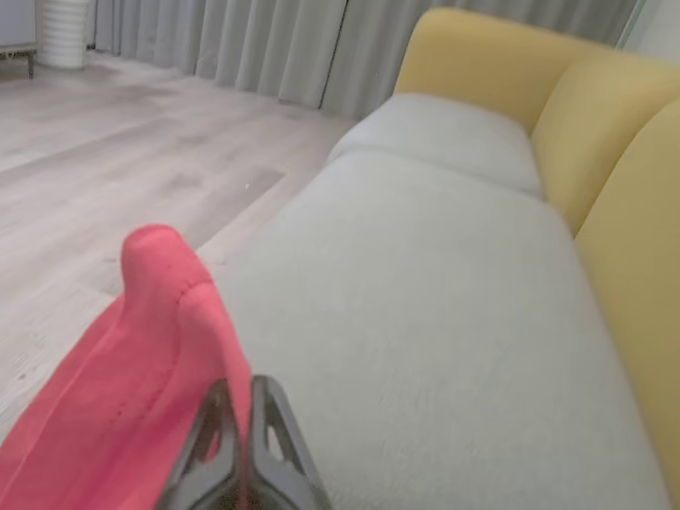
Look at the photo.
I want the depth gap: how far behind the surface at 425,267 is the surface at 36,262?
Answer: 39.3cm
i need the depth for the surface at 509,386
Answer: 60.1cm
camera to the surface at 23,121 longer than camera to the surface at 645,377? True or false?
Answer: True
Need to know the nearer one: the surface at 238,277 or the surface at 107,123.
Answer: The surface at 238,277
